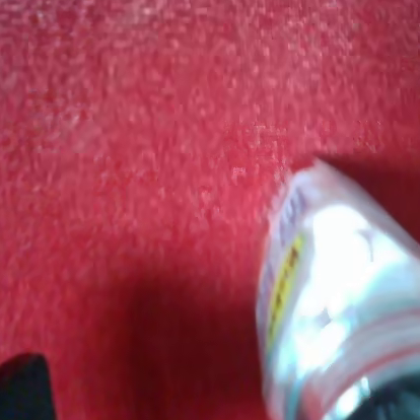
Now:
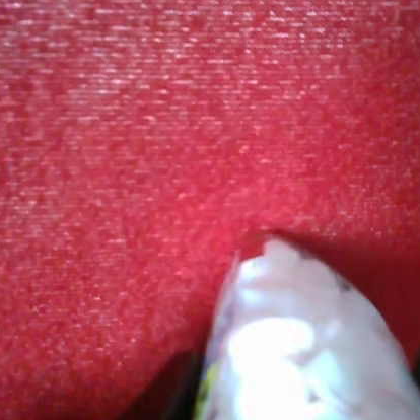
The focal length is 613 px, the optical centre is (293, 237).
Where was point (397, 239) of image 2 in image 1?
[387, 153]
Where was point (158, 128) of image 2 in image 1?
[182, 52]
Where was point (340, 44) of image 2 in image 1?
out of view
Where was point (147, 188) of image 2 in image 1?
[173, 105]
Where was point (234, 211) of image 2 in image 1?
[247, 126]
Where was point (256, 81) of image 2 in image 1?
[265, 11]
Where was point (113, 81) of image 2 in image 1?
[144, 11]
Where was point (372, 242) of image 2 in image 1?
[366, 156]
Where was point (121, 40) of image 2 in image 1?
out of view
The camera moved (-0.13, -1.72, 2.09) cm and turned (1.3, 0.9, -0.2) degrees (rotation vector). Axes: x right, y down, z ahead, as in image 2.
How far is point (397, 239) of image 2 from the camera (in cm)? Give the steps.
Same point in image 1: (387, 153)
Lens distortion: small
With the camera's turn undone = (387, 153) rotated by (-1.3, -0.9, 0.2) degrees = (377, 168)
Disparity in y = 168 - 239 = -71 px
Pixels from centre = 168 - 237 = -69 px
Depth = (focal length · move down - pixels from centre · move ahead) / disparity = (613 · (-1.72) - (-69) · 2.09) / (-71) = (-1054.36 - (-144.21)) / (-71) = -910.15 / (-71) = 12.8 cm
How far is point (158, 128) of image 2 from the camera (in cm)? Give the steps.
Same point in image 1: (182, 52)
Lens distortion: small
With the camera's turn undone = (182, 52) rotated by (-1.3, -0.9, 0.2) degrees = (173, 66)
Disparity in y = 66 - 128 = -62 px
Pixels from centre = 66 - 237 = -171 px
Depth = (focal length · move down - pixels from centre · move ahead) / disparity = (613 · (-1.72) - (-171) · 2.09) / (-62) = (-1054.36 - (-357.39)) / (-62) = -696.97 / (-62) = 11.2 cm
